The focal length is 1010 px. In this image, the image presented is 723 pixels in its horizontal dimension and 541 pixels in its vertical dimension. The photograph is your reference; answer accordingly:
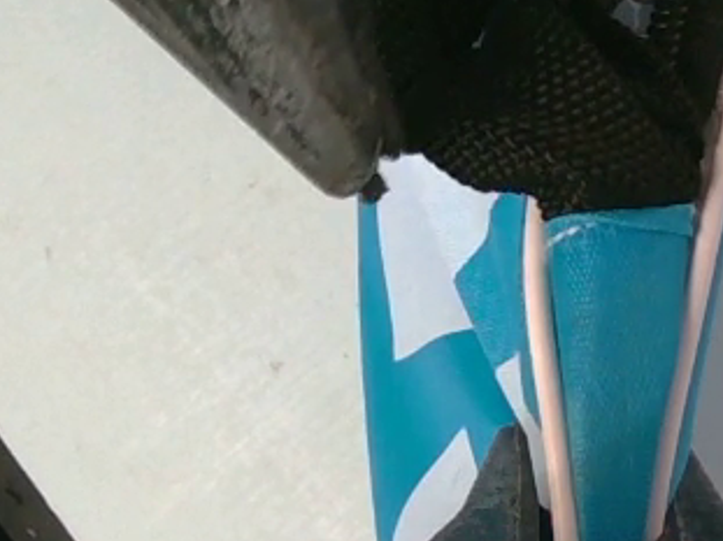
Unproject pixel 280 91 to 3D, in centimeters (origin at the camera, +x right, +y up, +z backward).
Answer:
(-0.6, 1.5, -8.7)

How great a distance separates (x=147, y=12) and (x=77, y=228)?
282mm

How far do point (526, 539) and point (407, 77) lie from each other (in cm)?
4.7

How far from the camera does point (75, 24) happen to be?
0.374 meters

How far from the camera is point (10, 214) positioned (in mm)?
372

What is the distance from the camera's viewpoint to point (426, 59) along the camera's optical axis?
9.9cm

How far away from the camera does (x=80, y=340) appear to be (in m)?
0.360

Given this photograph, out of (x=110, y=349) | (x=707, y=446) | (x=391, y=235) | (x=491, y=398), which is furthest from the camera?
(x=110, y=349)

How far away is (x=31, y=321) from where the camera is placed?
0.366m

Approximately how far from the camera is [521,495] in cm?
11.2

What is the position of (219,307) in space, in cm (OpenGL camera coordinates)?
(-4.4, -1.3, -34.7)

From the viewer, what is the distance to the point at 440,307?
174 millimetres

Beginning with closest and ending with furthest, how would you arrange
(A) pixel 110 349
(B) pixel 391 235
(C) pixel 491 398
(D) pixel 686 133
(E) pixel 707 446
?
1. (D) pixel 686 133
2. (C) pixel 491 398
3. (B) pixel 391 235
4. (E) pixel 707 446
5. (A) pixel 110 349

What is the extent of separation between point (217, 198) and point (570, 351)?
0.266 metres

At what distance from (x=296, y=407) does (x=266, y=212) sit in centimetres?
6.5

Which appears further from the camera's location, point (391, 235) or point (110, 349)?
point (110, 349)

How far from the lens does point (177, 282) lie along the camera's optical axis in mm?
352

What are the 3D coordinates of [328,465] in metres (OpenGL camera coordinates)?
(-0.009, -0.063, -0.330)

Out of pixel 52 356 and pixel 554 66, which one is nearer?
pixel 554 66

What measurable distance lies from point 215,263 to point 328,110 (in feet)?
0.882

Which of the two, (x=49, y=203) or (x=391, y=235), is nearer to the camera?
(x=391, y=235)

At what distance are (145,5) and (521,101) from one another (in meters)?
0.033

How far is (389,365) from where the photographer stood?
19.0 cm
